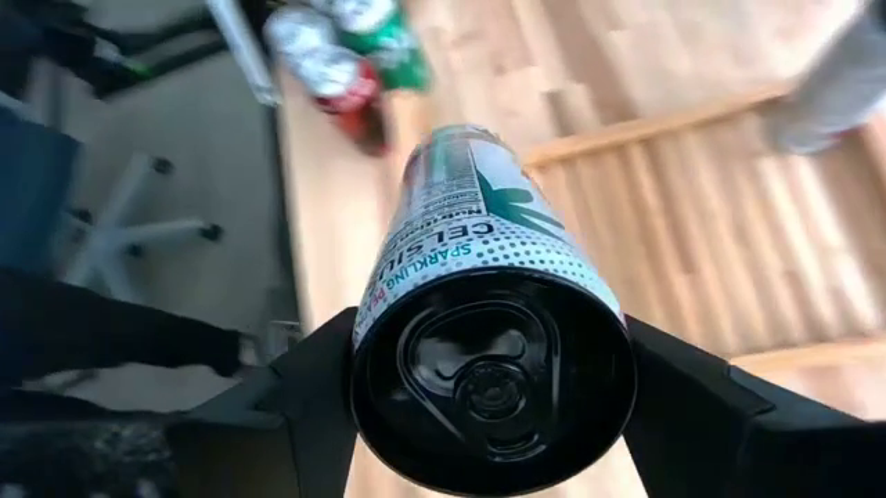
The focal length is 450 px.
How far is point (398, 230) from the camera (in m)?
0.105
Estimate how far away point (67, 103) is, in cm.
192.9
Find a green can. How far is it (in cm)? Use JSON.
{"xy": [377, 33], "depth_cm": 42.2}
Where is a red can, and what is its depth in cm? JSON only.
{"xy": [337, 74], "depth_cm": 41.4}
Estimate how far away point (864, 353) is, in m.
0.367
